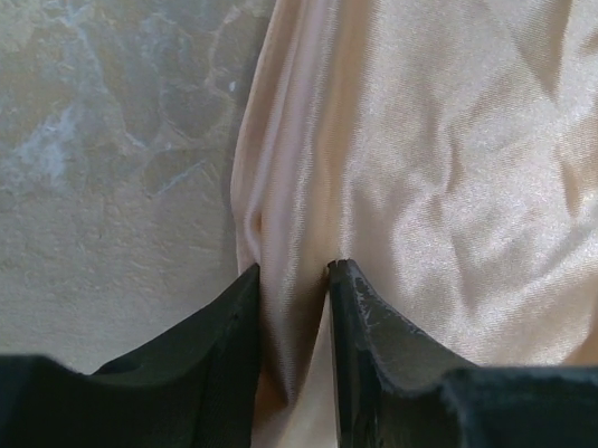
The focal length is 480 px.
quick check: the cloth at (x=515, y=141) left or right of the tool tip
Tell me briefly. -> The cloth at (x=515, y=141) lies to the gripper's right.
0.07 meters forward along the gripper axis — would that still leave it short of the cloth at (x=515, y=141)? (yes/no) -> no
